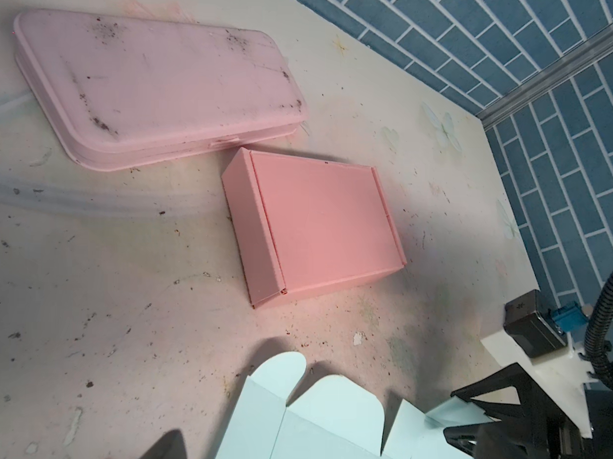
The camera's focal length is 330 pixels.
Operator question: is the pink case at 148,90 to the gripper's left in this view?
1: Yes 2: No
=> 1
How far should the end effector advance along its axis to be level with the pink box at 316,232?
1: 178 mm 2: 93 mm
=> 1
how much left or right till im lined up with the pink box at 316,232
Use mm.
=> left 6 mm
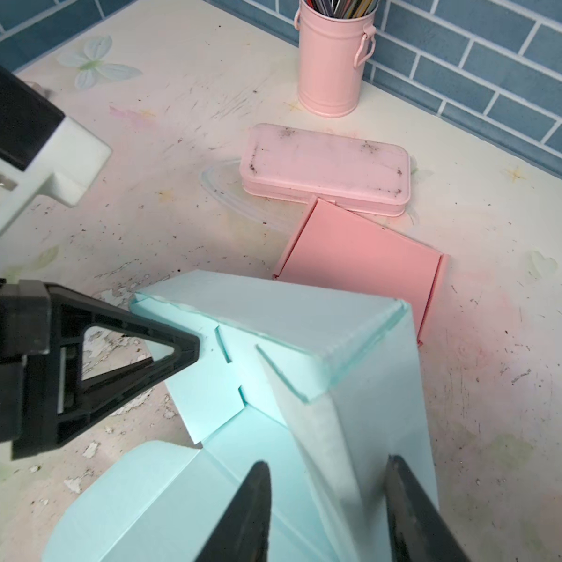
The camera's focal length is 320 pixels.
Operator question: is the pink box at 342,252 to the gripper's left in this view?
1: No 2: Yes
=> 1
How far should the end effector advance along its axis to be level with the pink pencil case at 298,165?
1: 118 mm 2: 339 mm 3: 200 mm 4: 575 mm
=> 2
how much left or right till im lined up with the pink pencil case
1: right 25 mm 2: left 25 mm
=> 2
